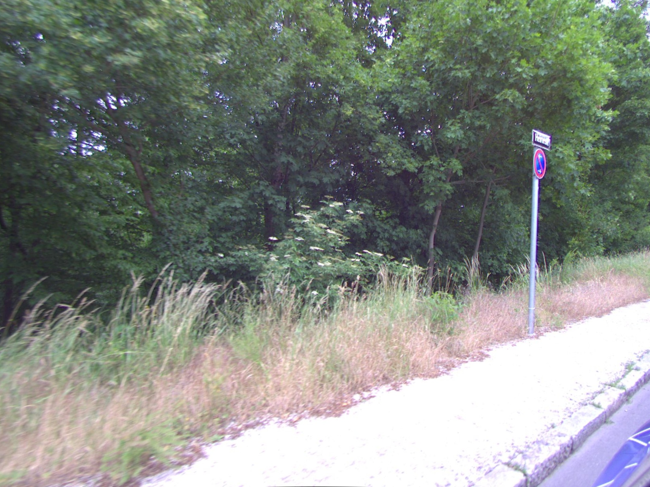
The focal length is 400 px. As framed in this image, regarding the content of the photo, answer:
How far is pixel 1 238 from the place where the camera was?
589 cm

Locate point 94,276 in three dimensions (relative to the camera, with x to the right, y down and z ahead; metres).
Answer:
(-4.55, 0.63, 7.91)

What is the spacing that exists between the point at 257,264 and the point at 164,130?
364 cm

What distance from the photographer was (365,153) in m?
9.45

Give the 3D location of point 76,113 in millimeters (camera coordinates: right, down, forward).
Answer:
(-2458, -1235, 3926)

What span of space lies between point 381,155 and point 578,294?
4766mm

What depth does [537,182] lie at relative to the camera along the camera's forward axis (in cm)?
987

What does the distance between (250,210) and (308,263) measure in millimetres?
2932

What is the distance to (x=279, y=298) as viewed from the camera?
7160mm

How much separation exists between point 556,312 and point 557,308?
0.34 m

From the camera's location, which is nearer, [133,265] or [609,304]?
[133,265]

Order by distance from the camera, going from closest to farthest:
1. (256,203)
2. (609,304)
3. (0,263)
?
(0,263), (609,304), (256,203)

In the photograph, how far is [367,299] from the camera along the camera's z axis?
6.89 m

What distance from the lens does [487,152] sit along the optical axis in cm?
1136

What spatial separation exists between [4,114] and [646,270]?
15.9 metres

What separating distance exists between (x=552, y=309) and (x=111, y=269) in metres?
8.55

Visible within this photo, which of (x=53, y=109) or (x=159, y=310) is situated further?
(x=159, y=310)

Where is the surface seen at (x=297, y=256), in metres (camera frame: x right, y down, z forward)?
(-0.54, 0.23, 7.74)

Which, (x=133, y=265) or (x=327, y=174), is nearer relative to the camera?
(x=133, y=265)

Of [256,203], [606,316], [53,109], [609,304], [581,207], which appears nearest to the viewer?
[53,109]

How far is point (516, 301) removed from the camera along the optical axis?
21.5ft

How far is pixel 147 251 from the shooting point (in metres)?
20.9

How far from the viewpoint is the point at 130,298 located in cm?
841
